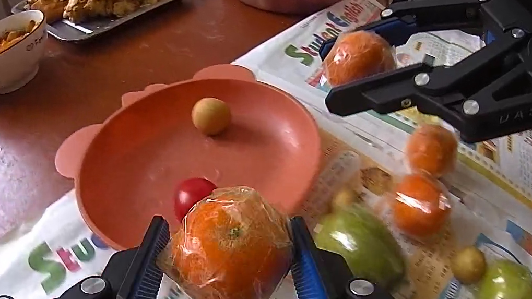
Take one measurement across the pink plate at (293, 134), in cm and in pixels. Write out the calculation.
Physical size ≈ 15.4 cm
Opposite edges: (74, 181), (318, 130)
Size in the image = √((318 − 74)² + (181 − 130)²) = 249 px
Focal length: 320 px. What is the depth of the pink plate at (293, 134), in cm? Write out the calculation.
Distance = focal length × physical size / size in the image = 320 × 15.4 / 249 = 19.8 cm
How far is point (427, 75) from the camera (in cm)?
11.9
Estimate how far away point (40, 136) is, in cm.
24.2
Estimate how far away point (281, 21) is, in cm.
36.9
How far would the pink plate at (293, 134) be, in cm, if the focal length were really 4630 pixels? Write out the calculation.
Distance = focal length × physical size / size in the image = 4630 × 15.4 / 249 = 286.4 cm
